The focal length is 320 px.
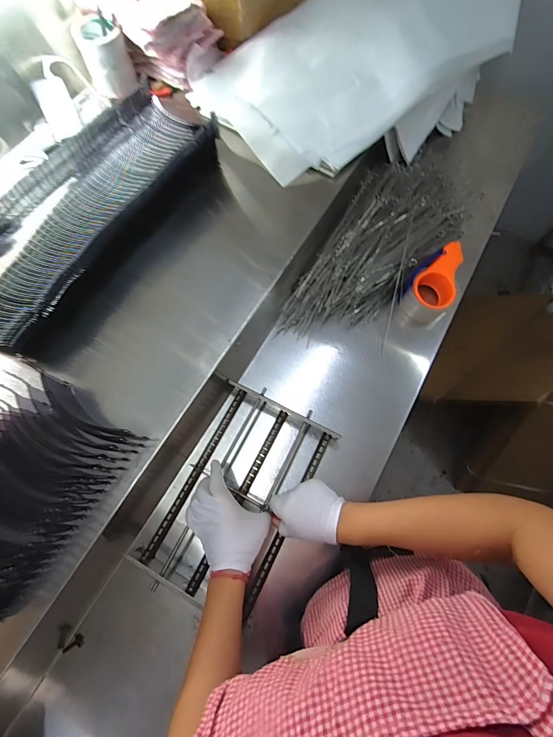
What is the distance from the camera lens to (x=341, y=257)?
621 millimetres

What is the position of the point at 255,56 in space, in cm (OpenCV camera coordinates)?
(-4.4, -64.9, 65.9)

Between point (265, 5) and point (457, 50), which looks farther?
point (265, 5)

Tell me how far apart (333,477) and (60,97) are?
85.6 cm

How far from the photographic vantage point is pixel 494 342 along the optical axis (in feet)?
3.31

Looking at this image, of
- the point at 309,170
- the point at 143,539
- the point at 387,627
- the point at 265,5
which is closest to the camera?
the point at 387,627

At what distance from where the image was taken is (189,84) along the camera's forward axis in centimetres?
66.0

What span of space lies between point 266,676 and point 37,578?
305 mm

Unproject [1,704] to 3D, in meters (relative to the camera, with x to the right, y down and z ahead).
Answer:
(-0.388, 0.475, 0.447)

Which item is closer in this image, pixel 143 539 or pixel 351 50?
pixel 143 539

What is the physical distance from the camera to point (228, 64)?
666 millimetres

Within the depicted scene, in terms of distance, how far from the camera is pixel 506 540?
33.1cm

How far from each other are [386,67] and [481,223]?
0.37 m

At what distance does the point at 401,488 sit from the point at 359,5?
1.41 metres

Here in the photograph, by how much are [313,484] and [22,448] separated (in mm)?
371

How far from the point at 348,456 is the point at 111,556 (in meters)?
0.43

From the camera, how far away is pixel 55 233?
47.3 centimetres

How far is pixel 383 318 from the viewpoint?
636mm

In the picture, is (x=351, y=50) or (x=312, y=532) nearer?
(x=312, y=532)

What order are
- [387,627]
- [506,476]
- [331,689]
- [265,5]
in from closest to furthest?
[331,689] → [387,627] → [265,5] → [506,476]

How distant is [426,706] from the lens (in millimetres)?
186

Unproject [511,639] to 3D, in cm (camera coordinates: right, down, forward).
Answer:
(14.8, 17.1, 19.9)

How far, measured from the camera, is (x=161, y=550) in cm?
53.7
